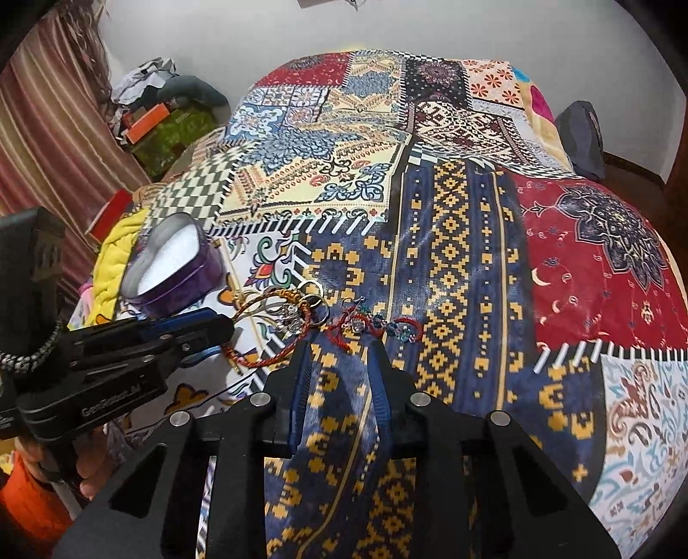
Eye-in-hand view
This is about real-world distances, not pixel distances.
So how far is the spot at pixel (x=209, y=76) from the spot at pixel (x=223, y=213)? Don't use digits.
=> One hundred sixty-seven centimetres.
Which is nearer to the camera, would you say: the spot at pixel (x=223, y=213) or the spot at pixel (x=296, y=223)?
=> The spot at pixel (x=296, y=223).
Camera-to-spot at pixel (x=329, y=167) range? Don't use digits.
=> Twenty-one centimetres.
